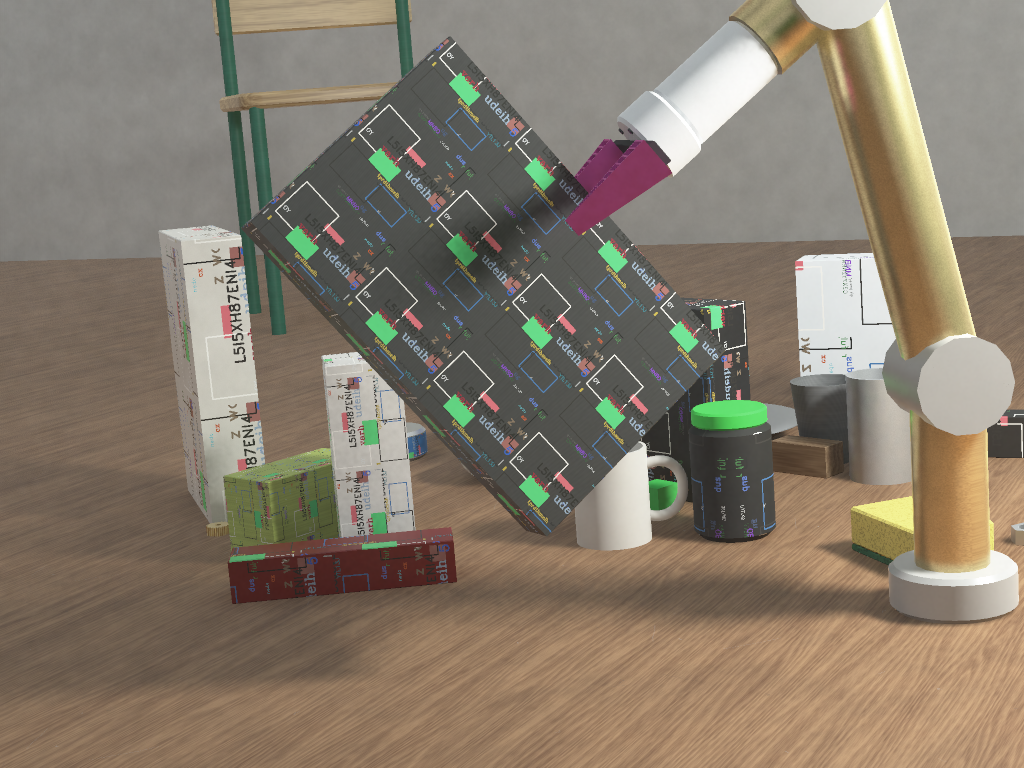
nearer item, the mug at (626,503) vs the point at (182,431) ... The mug at (626,503).
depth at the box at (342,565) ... 142 centimetres.
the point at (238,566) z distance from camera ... 142 centimetres.
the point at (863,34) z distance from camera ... 116 centimetres.
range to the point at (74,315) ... 373 centimetres.
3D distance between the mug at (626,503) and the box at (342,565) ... 27 centimetres.
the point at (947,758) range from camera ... 99 centimetres.
